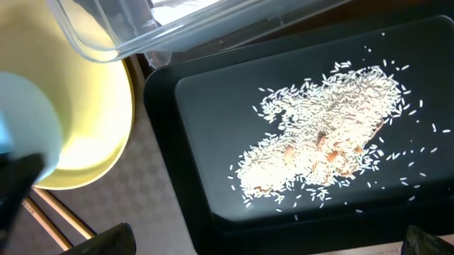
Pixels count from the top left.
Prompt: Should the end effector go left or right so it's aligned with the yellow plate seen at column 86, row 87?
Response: left

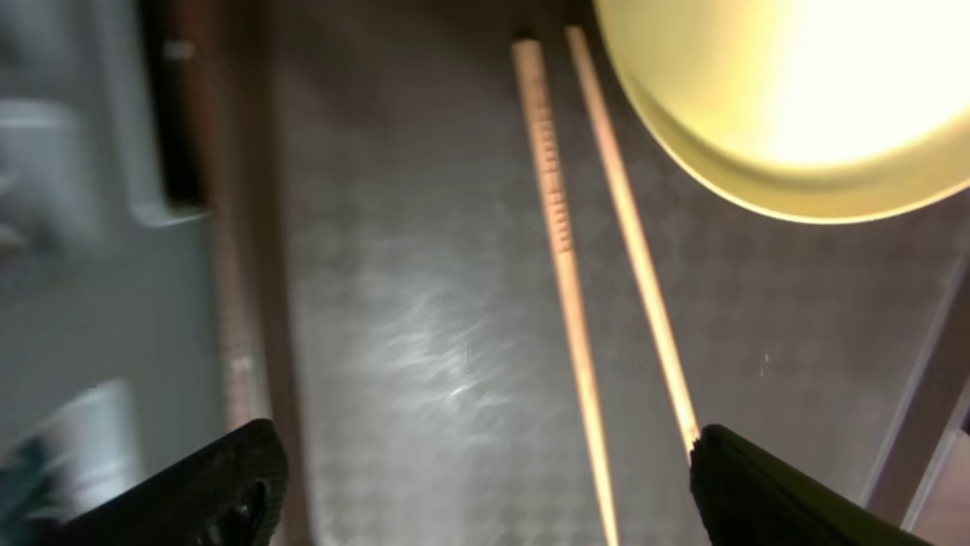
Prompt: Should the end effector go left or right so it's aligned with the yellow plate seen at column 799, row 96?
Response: right

